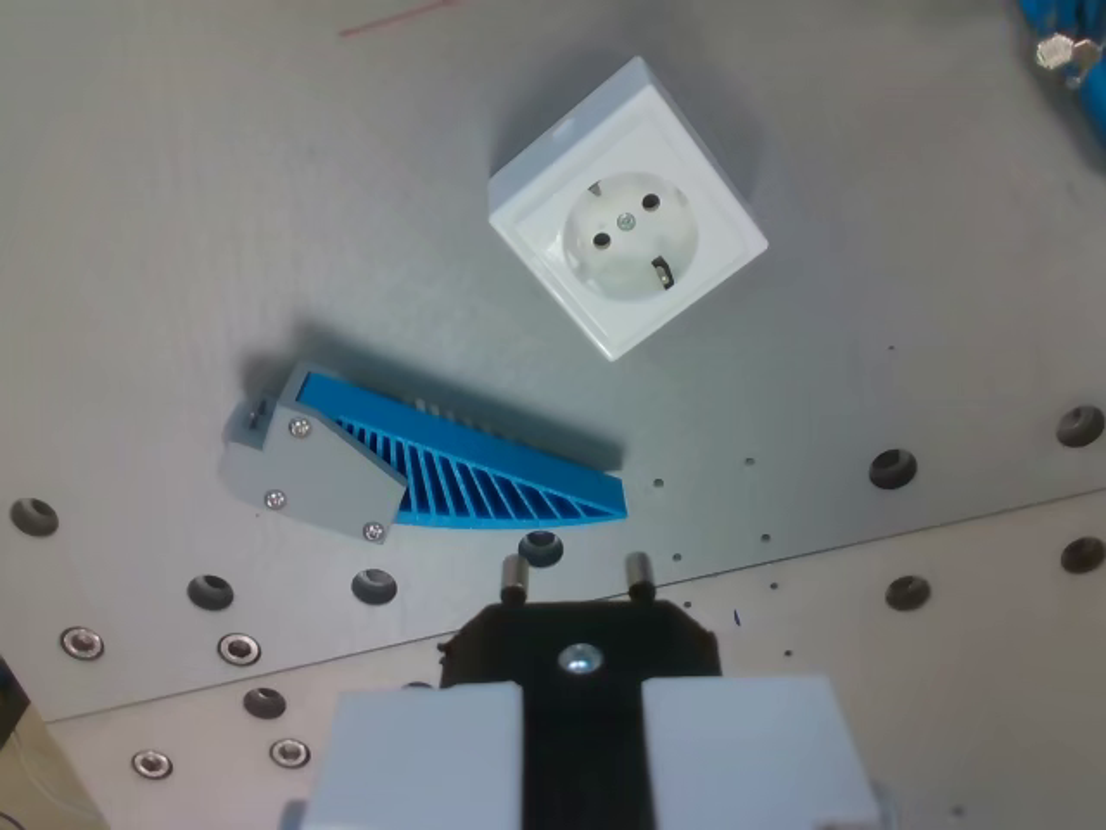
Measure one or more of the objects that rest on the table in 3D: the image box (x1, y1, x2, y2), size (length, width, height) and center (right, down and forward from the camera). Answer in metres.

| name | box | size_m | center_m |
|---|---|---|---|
| white power socket | [489, 57, 767, 360] | [0.062, 0.060, 0.051] | [0.021, -0.066, 0.331] |
| blue plastic part | [297, 372, 627, 529] | [0.119, 0.034, 0.035] | [-0.035, 0.019, 0.381] |

